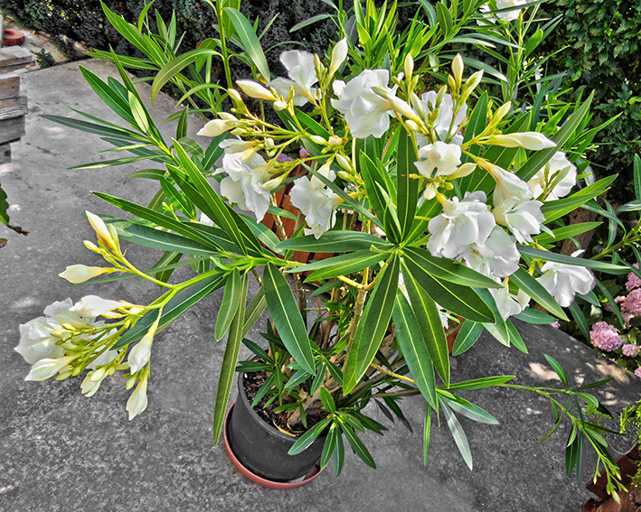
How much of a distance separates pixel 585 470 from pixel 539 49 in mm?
2201

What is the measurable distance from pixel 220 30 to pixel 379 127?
0.62m

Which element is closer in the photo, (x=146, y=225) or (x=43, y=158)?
(x=146, y=225)

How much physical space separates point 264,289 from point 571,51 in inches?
96.0

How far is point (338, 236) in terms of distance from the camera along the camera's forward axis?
2.21 feet

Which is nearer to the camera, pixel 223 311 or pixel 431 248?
pixel 431 248

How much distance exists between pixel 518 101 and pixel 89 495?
1.96 meters

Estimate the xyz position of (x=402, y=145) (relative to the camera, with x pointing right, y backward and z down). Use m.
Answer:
(0.11, -0.61, -0.15)

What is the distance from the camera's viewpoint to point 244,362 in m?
1.43

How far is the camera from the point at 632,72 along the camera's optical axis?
7.47 ft

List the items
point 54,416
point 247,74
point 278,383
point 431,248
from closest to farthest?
point 431,248, point 278,383, point 54,416, point 247,74

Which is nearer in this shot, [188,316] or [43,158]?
[188,316]

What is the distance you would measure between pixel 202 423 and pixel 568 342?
2101mm

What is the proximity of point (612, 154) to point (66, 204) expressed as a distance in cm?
297

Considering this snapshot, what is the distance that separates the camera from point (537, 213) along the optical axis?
55 cm

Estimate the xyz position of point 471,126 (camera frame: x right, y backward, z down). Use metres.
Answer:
(0.24, -0.72, -0.21)

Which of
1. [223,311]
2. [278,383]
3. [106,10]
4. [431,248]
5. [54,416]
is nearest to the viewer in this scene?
[431,248]

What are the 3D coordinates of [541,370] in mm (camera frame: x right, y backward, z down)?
(1182, -2395, 615)

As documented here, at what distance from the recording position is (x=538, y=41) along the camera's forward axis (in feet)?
4.08

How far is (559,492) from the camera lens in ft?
6.19

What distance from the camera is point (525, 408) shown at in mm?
2197

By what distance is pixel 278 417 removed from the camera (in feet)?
5.09

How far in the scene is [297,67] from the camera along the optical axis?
71cm
